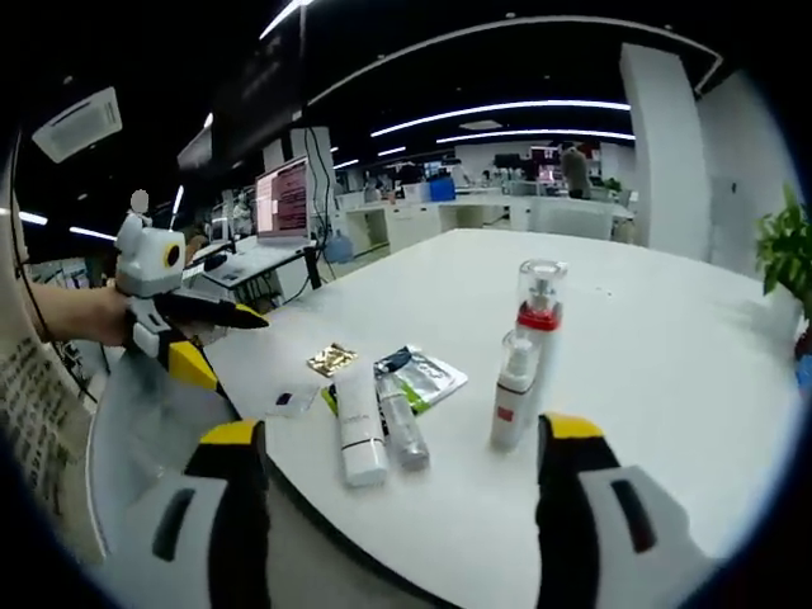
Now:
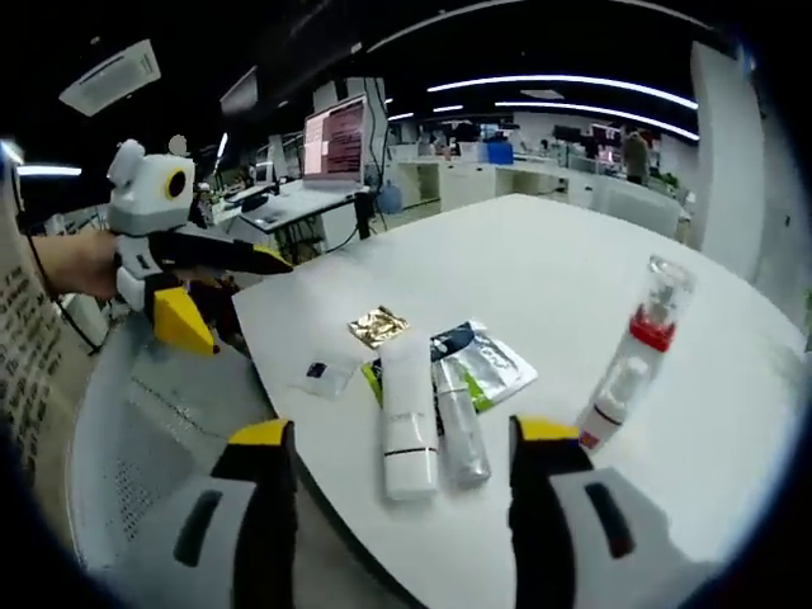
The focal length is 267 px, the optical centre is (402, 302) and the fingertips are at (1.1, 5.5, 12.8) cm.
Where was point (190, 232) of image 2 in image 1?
[184, 294]
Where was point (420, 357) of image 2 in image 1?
[366, 376]
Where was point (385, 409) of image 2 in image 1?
[339, 417]
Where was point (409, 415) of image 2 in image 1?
[357, 417]
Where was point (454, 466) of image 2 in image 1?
[396, 450]
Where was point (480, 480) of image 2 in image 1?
[420, 459]
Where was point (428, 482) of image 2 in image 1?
[376, 464]
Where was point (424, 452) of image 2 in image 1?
[370, 442]
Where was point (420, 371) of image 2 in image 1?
[365, 385]
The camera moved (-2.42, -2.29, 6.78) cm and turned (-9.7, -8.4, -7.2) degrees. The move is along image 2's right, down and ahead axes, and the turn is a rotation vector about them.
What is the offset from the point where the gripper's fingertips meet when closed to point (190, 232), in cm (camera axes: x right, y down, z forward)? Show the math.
Same point in image 1: (184, 294)
Lens distortion: too large to triangulate
Estimated depth ≈ 17.6 cm
Right of the camera ≈ -18.8 cm
Down from the camera ≈ -6.2 cm
From the fingertips = (right, down, depth) - fingertips = (-18.8, -6.2, 17.6) - (1.1, 5.5, 12.8) = (-19.9, -11.7, 4.8) cm
Between the fingers? no
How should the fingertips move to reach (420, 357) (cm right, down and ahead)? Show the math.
Same point in image 1: (366, 376)
Lens distortion: too large to triangulate
Estimated depth ≈ 27.3 cm
Right of the camera = (x - centre x) * depth / focal length = (420 - 402) * 27.3 / 267 = 1.8 cm
Down from the camera = (y - centre y) * depth / focal length = (357 - 302) * 27.3 / 267 = 5.6 cm
From the fingertips = (right, down, depth) - fingertips = (1.8, 5.6, 27.3) - (1.1, 5.5, 12.8) = (0.7, 0.1, 14.5) cm
Between the fingers? no
